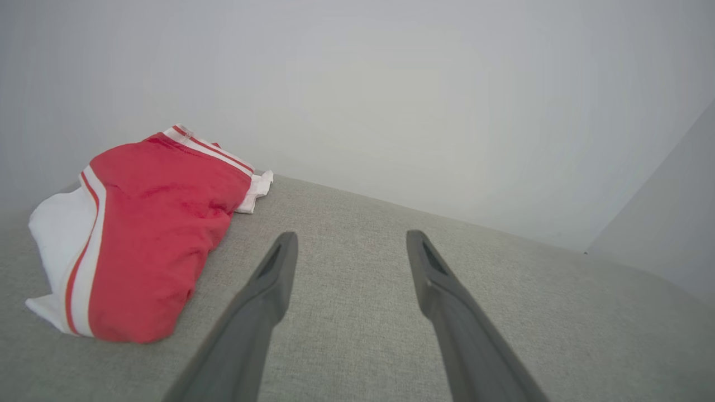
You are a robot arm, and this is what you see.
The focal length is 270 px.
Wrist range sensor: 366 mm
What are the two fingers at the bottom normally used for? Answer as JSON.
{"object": "gripper fingers", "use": "grasping and holding objects"}
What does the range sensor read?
366 mm
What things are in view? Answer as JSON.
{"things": ["red and white cloth item", "two gripper fingers", "grey surface", "pale walls"]}
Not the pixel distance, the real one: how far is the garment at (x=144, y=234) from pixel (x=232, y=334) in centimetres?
Just about 19.0 cm.
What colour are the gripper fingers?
Dark grey
